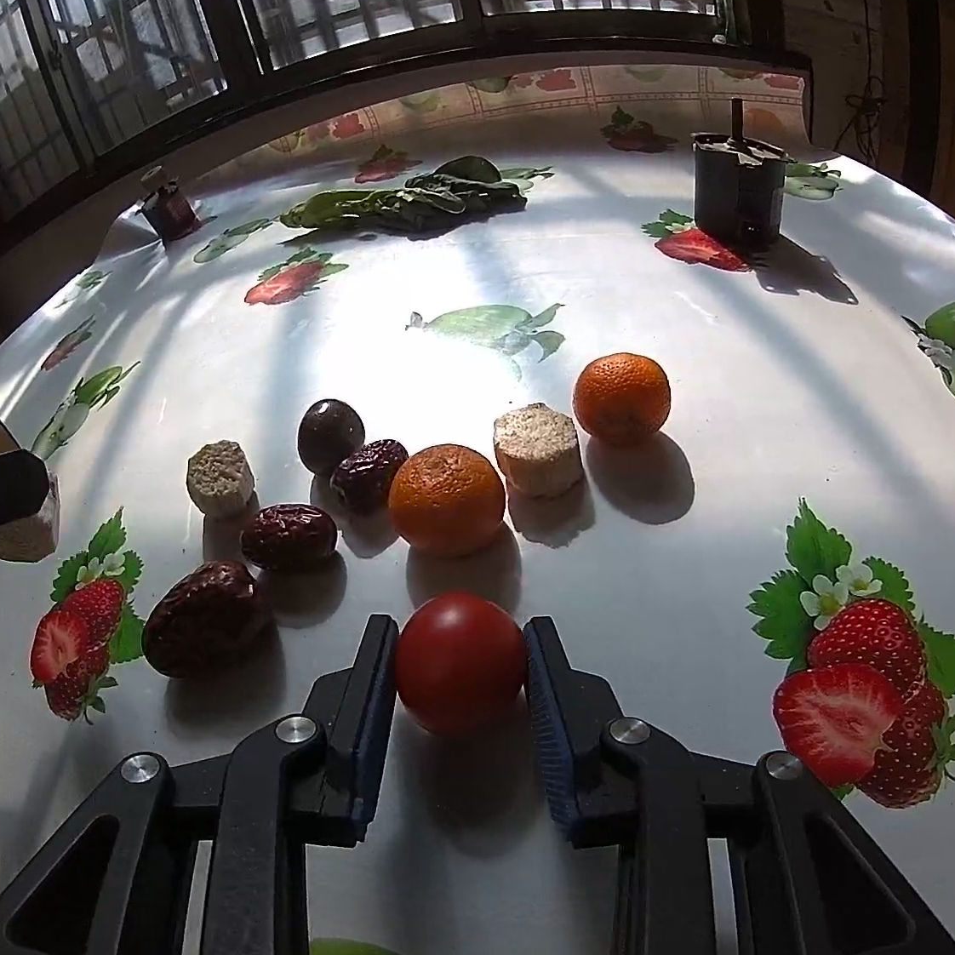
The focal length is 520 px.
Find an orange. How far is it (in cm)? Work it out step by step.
Pixel: (446, 500)
Endpoints: (388, 500), (505, 500)
Apparent size = 505 - 388 = 117 px
Real size ≈ 3.2 cm
Depth = focal length * real size / apparent size = 520 * 3.2 / 117 = 14.2 cm
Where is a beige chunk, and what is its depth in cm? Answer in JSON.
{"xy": [536, 438], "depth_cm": 15.6}
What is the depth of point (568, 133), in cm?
43.5
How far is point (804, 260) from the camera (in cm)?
23.2
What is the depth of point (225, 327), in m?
0.291
